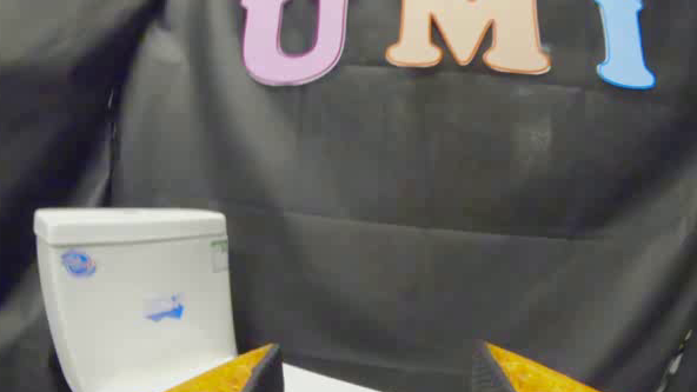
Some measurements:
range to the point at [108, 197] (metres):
0.84
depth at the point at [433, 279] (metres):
0.79
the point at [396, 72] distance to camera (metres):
0.78
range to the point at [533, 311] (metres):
0.75
